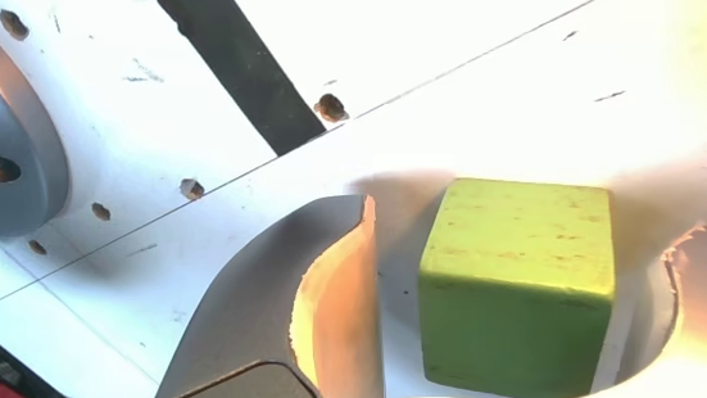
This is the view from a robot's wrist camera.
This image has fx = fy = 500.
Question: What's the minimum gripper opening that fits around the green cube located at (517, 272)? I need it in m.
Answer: 0.04 m

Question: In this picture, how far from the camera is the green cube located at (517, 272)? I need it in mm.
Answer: 105 mm

